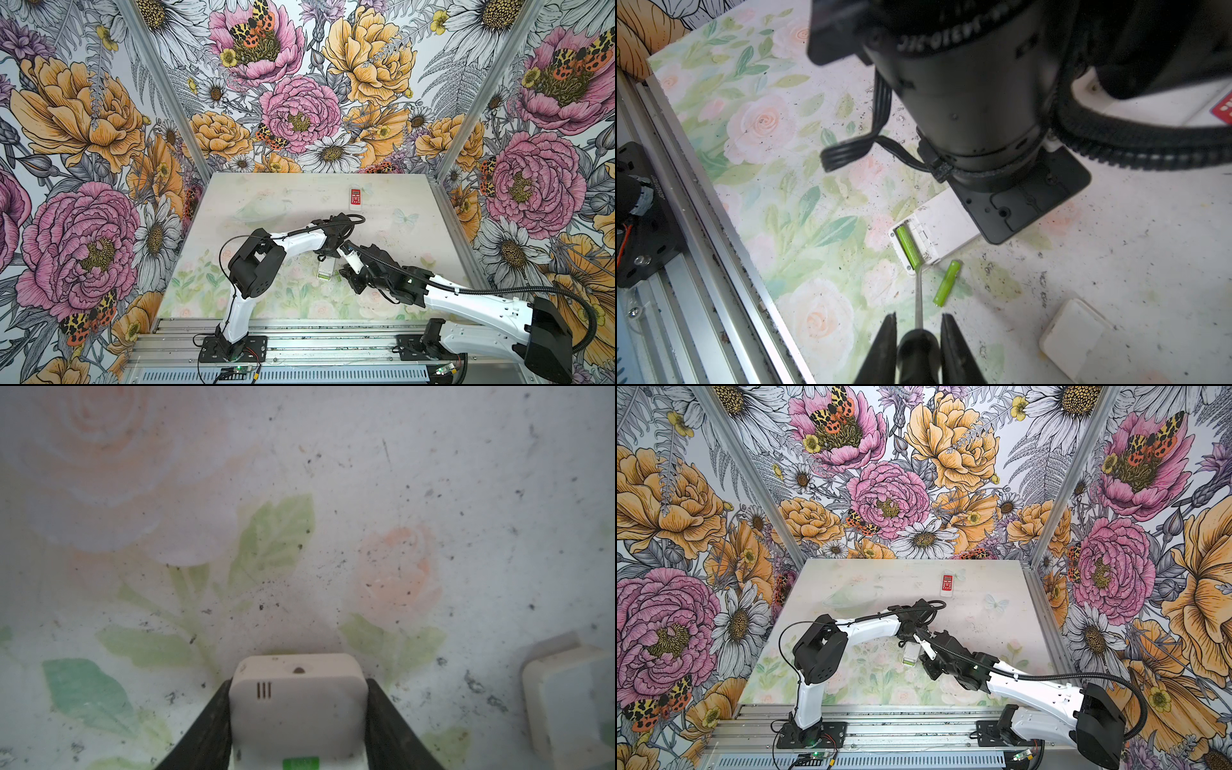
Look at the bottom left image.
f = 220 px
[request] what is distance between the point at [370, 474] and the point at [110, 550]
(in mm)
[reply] 125 mm
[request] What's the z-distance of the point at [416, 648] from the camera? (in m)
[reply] 0.110 m
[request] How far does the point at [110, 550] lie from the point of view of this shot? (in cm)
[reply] 10.0 cm
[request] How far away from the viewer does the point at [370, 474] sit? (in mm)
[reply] 100 mm
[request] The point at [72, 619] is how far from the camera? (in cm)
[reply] 10.3 cm
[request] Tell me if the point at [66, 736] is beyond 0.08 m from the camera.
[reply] yes
